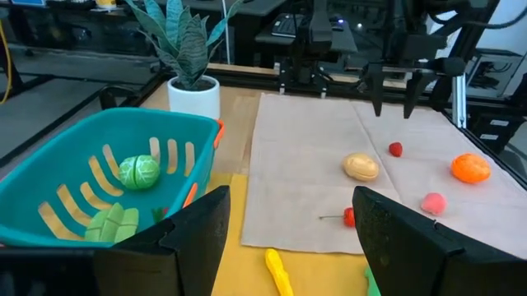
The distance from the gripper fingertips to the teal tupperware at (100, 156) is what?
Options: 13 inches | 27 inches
13 inches
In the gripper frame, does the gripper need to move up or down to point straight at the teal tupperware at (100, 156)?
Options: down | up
down
